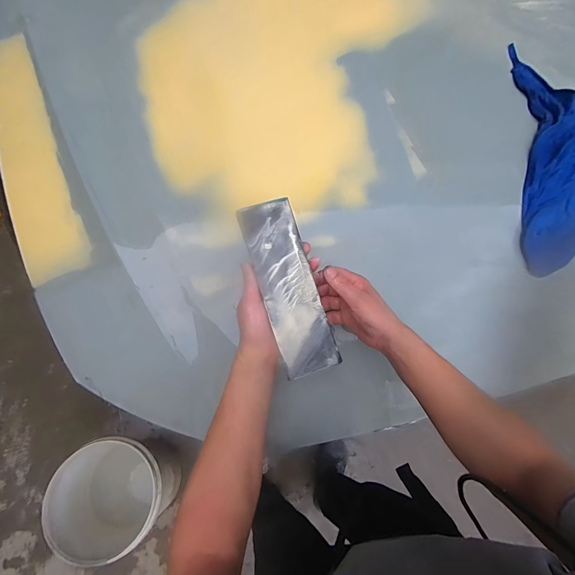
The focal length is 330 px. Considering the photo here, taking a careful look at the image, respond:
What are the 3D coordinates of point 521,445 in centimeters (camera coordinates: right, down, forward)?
(26.8, 18.1, 37.6)

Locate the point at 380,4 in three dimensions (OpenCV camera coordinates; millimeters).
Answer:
(197, -602, 697)

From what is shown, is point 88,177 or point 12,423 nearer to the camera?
point 88,177

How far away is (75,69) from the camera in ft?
2.30

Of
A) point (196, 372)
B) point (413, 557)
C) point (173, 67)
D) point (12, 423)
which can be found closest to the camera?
point (413, 557)

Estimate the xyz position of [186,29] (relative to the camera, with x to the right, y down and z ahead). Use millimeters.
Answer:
(-199, -508, 646)

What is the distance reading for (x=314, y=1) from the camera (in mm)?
700

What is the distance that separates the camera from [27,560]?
1216mm

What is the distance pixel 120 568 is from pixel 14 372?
90.5 centimetres

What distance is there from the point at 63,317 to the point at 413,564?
0.63 meters

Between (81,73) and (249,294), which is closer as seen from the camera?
(249,294)

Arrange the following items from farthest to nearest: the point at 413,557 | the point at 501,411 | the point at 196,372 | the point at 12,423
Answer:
the point at 12,423 > the point at 196,372 > the point at 501,411 > the point at 413,557

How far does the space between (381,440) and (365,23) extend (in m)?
1.41

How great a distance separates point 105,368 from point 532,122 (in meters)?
0.93

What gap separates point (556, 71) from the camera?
2.367 feet

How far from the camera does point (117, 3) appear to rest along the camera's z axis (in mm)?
801

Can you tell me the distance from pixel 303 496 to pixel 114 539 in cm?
67.6

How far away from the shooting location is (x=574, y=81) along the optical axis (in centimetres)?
71.6

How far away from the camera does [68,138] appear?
24.75 inches

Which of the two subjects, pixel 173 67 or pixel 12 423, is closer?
pixel 173 67

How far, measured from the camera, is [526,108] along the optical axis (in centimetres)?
63.6

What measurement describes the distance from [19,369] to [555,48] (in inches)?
82.58

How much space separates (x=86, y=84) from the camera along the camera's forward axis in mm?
696
